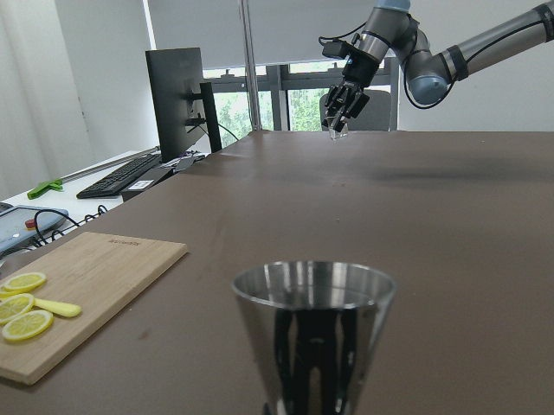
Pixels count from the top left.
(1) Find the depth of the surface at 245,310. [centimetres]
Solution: ~11.0 cm
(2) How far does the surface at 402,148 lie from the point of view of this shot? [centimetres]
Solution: ~128.1 cm
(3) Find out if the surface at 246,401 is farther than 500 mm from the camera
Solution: no
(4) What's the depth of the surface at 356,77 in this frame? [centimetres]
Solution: ~93.8 cm
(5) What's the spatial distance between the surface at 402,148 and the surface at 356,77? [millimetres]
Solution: ~421 mm
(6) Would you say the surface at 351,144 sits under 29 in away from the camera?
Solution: no
